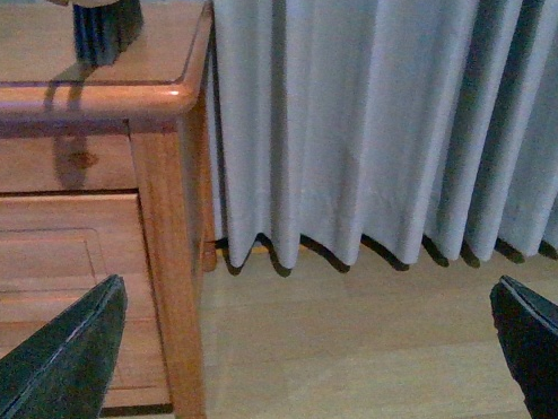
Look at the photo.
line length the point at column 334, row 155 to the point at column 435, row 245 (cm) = 35.3
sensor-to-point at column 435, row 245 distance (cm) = 100.9
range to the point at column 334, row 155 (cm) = 82.9
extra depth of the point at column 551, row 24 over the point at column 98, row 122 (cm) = 31.8
